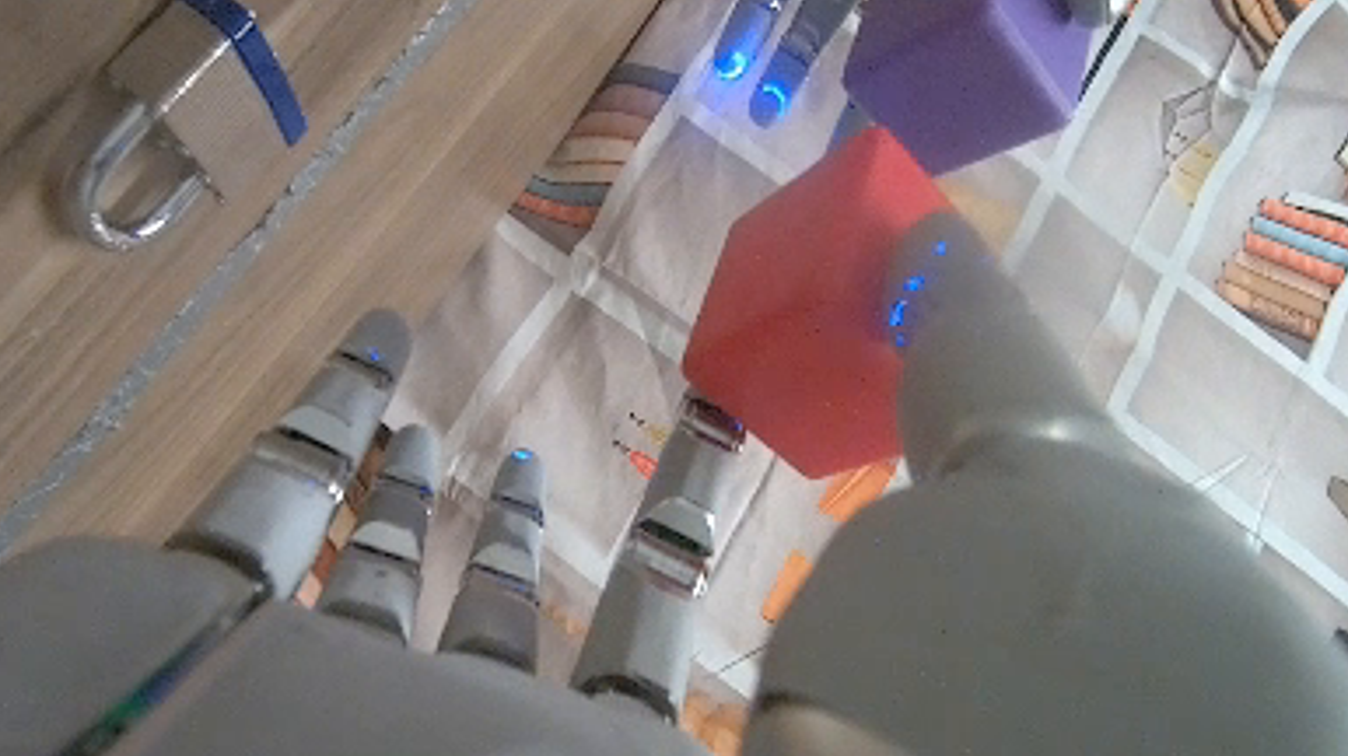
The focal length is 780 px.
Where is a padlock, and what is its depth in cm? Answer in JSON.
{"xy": [197, 71], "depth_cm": 21.7}
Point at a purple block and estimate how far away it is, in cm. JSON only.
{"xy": [968, 68], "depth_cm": 18.1}
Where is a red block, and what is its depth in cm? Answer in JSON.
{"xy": [786, 362], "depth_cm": 13.5}
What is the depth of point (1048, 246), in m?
0.689
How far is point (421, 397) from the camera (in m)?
0.598
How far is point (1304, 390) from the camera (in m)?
0.698
